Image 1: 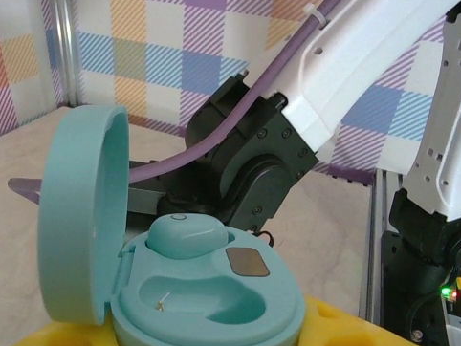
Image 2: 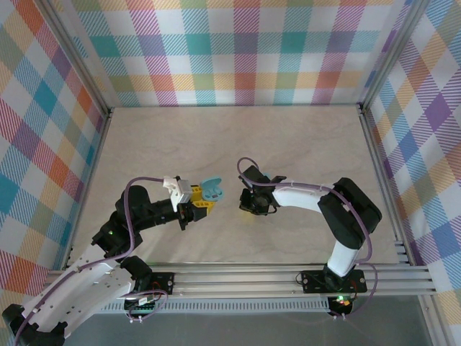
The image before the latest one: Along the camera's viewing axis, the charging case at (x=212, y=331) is 0.060 m out.
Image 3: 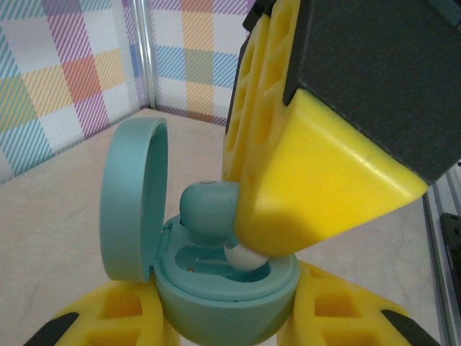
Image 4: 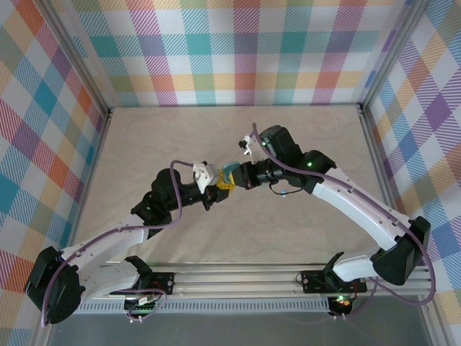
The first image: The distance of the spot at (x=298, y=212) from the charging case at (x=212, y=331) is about 0.571 m.
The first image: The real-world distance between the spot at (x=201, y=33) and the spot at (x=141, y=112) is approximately 0.251 m.
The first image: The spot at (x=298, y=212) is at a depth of 0.618 m.
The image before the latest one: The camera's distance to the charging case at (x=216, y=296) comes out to 0.059 m.
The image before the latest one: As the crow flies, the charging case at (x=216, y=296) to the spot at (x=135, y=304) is 0.022 m.
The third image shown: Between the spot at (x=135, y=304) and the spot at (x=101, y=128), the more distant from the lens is the spot at (x=101, y=128).
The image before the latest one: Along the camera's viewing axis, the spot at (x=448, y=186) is 0.540 m out.
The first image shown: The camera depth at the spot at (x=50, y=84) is 0.865 m.
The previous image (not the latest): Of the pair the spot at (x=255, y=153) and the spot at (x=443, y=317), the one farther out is the spot at (x=443, y=317).
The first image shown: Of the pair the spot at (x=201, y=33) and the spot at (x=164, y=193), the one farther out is the spot at (x=201, y=33).
